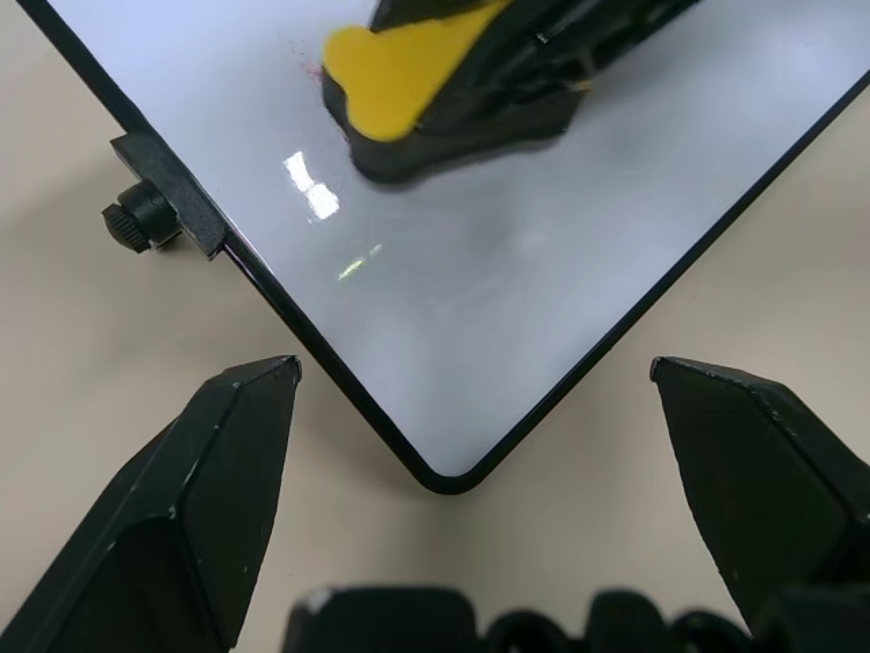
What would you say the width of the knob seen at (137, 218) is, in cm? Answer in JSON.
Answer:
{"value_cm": 1.4}
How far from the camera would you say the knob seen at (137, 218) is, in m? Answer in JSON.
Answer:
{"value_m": 0.121}
